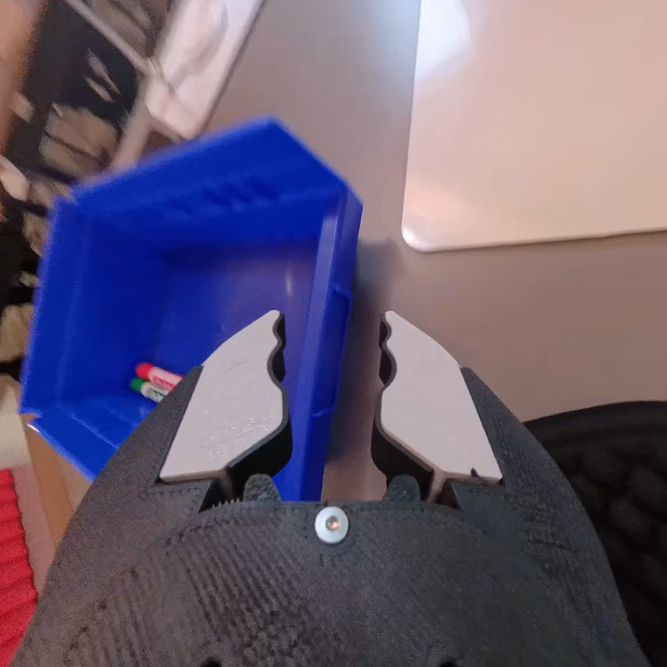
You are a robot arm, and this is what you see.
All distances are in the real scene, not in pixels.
Report the point-to-point distance between the spot at pixel (627, 143) and the spot at pixel (369, 139). Tell me briefly.
Answer:
15.4 centimetres or so.
Can you tell me which is farther away, the spot at pixel (510, 256) or the spot at pixel (195, 43)? Answer in a sentence.
Answer:
I think the spot at pixel (195, 43).
Say the depth of the spot at pixel (369, 139). Tell me briefly.
Answer:
Roughly 22.0 centimetres.
Quick one: depth of the spot at pixel (659, 615)? Tell me briefly.
Answer:
11.2 centimetres, roughly.
Tell me the distance from the viewpoint to the spot at pixel (301, 418). Answer in a sentence.
Answer:
That's 16.5 centimetres.
